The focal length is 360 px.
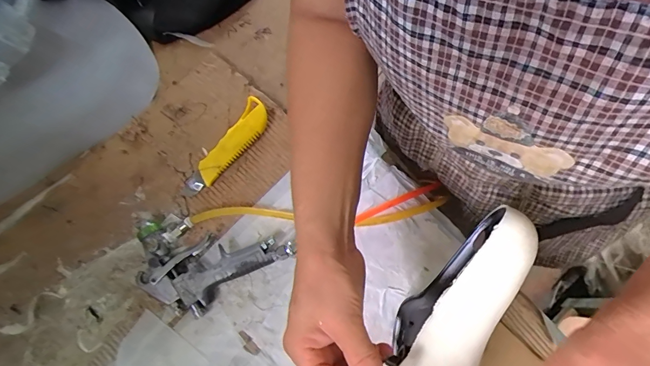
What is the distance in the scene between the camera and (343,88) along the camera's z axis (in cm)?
30.9

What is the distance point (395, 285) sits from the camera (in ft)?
1.469

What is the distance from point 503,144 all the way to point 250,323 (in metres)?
0.349

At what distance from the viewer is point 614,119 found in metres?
0.185

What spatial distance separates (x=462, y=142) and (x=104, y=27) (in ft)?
1.817

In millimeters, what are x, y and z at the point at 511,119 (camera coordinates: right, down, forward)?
(112, -38, 218)

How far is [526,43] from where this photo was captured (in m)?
0.185

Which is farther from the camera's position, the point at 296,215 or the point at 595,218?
the point at 595,218

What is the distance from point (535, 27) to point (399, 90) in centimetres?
10.9

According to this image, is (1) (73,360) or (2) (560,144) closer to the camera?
(2) (560,144)

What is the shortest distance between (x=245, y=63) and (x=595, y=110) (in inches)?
18.54

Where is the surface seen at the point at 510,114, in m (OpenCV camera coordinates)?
(0.110, -0.041, 0.215)

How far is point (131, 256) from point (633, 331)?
1.615 feet

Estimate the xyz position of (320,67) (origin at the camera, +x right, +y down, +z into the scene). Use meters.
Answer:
(-0.003, -0.098, 0.310)

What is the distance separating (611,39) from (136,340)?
0.513 metres

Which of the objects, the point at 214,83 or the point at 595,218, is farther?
the point at 214,83

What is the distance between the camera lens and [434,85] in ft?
0.778

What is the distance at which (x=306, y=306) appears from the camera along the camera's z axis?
0.839 ft

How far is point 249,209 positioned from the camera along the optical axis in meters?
0.467

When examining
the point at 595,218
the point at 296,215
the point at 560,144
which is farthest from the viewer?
the point at 595,218

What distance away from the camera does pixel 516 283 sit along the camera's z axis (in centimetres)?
28.2

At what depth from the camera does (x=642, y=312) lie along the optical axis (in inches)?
7.93

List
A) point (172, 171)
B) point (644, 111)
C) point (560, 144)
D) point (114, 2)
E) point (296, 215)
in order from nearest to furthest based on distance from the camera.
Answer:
point (644, 111) → point (560, 144) → point (296, 215) → point (172, 171) → point (114, 2)
